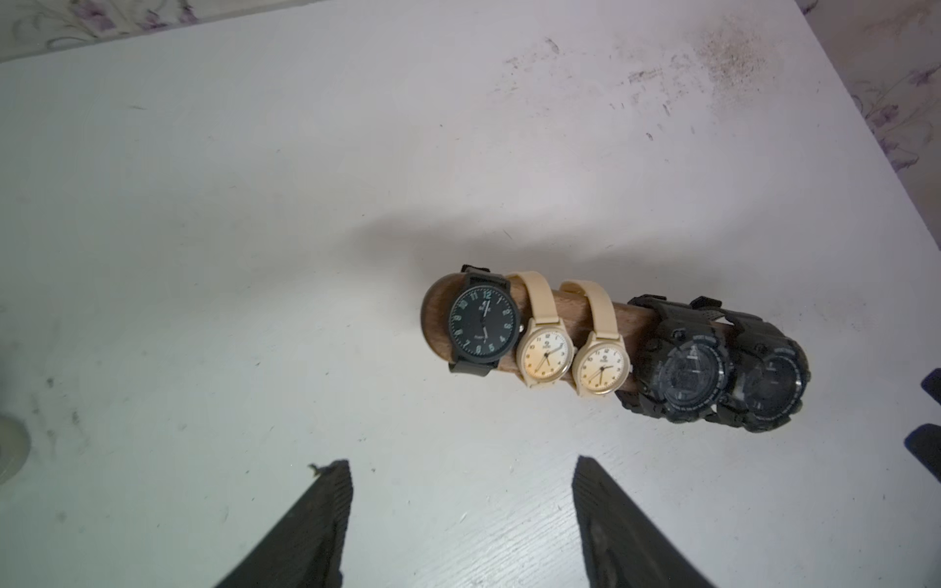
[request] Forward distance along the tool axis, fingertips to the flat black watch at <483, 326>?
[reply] Approximately 0.088 m.
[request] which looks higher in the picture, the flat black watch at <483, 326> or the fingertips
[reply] The flat black watch at <483, 326> is higher in the picture.
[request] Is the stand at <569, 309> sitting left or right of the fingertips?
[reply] Hmm, right.
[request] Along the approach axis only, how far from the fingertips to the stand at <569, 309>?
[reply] Around 0.103 m to go.
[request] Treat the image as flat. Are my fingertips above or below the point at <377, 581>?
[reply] In the image, the fingertips are above the point at <377, 581>.
